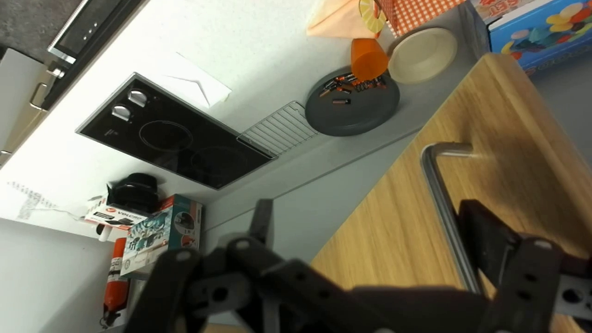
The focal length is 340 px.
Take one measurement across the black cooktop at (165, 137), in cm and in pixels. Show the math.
Actual size ≈ 48.6 cm
Endpoints: (107, 102), (236, 179)
Size in pixels = √((236 - 107)² + (179 - 102)²) = 150 px
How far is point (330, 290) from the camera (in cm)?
8.8
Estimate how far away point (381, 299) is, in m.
0.091
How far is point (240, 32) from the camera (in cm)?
72.6
